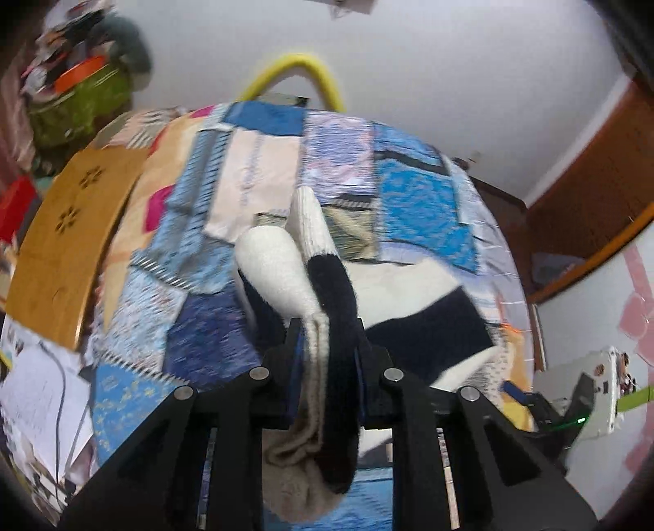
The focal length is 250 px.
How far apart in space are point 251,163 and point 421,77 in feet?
3.84

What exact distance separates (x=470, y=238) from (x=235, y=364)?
53.8cm

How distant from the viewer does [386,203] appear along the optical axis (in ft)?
1.60

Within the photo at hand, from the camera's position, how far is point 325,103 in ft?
3.90

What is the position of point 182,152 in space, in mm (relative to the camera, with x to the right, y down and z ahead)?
(-318, -241, 444)

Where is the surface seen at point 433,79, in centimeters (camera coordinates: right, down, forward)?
(58.4, -101.4, 101.8)

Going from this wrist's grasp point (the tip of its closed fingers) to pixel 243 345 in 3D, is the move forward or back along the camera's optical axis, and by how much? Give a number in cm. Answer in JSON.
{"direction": "forward", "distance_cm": 15.3}

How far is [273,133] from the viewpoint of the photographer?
534 mm

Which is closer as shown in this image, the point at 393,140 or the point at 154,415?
the point at 154,415

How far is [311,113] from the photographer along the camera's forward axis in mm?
571

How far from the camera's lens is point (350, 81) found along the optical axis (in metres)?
1.07

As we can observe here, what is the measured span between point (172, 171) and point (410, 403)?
1.806 feet

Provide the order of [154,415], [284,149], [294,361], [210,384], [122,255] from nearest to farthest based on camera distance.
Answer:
[154,415], [294,361], [210,384], [122,255], [284,149]

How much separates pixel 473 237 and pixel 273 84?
1.22 metres

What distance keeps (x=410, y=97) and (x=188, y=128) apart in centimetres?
121.6

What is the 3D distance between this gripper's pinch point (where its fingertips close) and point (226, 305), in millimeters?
230

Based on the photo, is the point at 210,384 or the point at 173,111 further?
the point at 173,111

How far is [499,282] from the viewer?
542mm

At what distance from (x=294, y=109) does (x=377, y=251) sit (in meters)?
0.46

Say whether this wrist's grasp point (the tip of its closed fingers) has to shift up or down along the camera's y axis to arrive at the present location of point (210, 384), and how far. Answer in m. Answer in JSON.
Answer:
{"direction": "down", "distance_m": 0.110}

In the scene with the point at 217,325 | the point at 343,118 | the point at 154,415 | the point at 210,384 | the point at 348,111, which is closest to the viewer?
the point at 154,415

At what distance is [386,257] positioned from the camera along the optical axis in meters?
0.41

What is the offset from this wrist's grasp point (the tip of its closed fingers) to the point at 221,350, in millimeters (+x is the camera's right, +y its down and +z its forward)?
(-131, 73, 147)

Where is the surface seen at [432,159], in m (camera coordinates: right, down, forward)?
(0.280, -0.279, 0.593)

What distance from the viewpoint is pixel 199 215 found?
40.5cm

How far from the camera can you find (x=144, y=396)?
23.5 cm

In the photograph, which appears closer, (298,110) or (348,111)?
(298,110)
